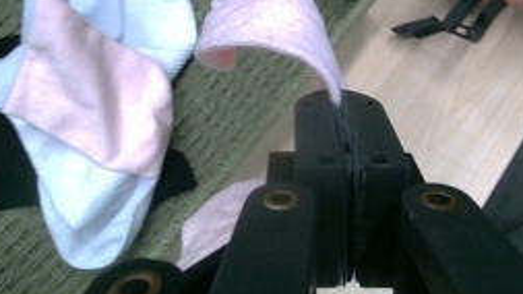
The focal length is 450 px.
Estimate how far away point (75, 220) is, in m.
0.277
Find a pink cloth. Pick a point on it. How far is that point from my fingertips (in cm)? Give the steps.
Where the fingertips would meet: at (330, 129), depth: about 11.4 cm
Pink cloth: at (91, 92), depth: about 28.1 cm
Ahead = object depth - fingertip depth = 28.1 - 11.4 = 16.7 cm
Right of the fingertips: about -13.5 cm
Down from the fingertips: about -1.2 cm
Distance = sqrt(ahead^2 + right^2 + down^2) = sqrt(16.7^2 + (-13.5)^2 + (-1.2)^2) = 21.5 cm
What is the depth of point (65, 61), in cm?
27.0
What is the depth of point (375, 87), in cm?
39.7
